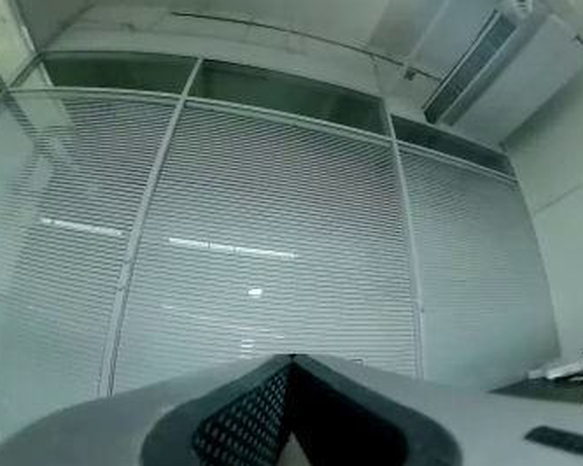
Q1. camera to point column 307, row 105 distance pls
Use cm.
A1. Approximately 152.5 cm.

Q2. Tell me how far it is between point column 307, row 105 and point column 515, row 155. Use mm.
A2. Approximately 1874 mm.

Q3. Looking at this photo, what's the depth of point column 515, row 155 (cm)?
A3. Approximately 183.2 cm.

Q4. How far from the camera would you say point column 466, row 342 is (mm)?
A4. Approximately 1158 mm.

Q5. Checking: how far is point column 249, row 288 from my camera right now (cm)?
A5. Approximately 103.1 cm.

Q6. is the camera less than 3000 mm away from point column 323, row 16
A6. Yes.

